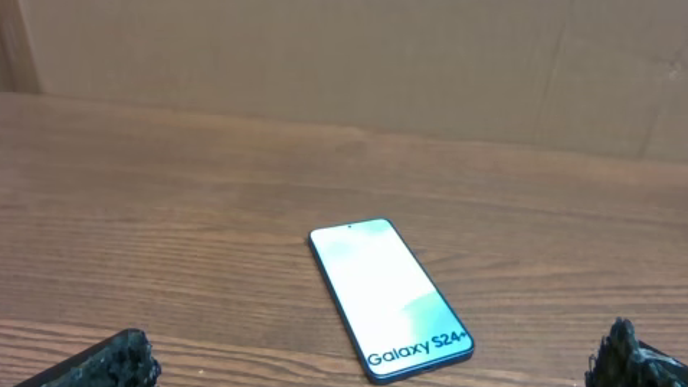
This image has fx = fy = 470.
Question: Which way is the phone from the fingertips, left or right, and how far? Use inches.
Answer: right 0.7 in

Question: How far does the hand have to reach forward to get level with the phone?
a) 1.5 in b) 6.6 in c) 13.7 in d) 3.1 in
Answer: b) 6.6 in

